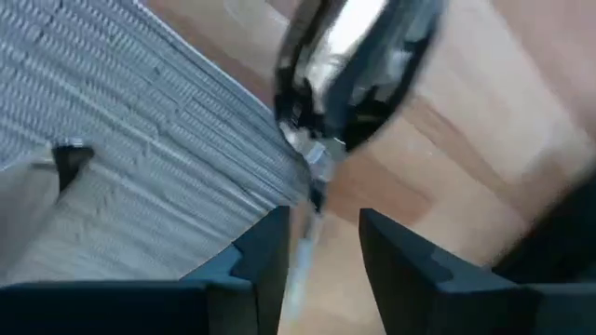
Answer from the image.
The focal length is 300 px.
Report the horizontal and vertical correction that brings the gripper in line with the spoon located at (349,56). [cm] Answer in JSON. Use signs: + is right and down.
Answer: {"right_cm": 0.3, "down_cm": -5.6}
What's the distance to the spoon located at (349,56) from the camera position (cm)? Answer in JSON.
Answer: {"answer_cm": 8.1}
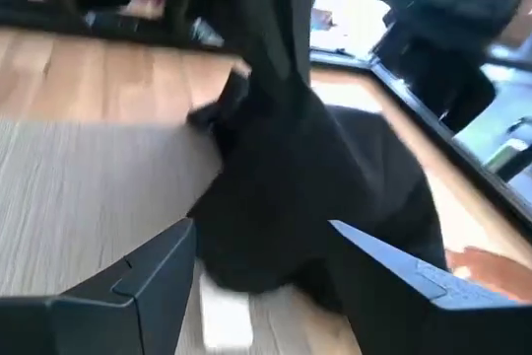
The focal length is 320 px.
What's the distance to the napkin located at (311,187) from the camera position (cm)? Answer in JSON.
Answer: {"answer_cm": 19.0}
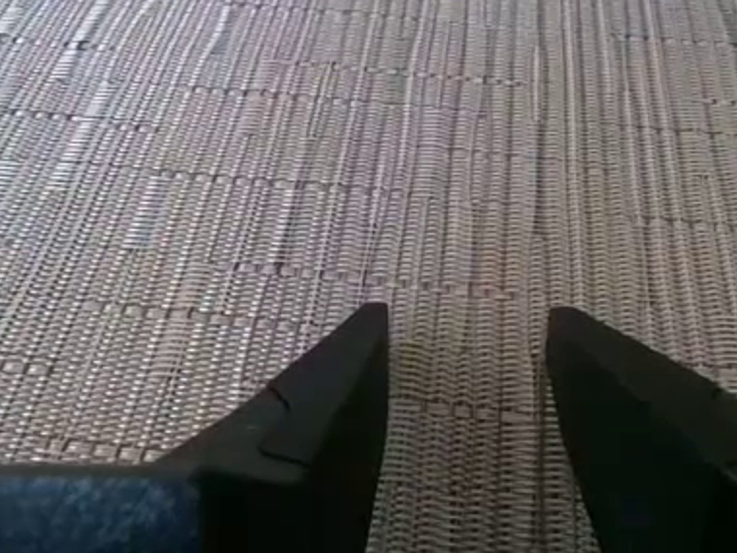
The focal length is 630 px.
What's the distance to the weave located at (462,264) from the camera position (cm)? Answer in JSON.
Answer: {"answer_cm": 13.3}
